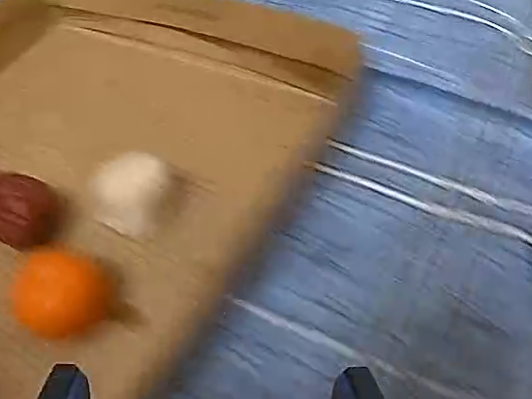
From this photo, how wide is the small orange fruit at (62, 291)? Tell me briefly. About 1.4 in across.
